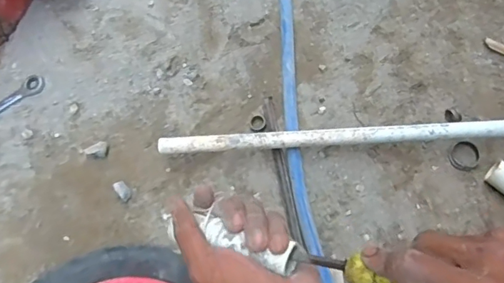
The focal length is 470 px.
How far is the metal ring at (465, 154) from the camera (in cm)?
60.2
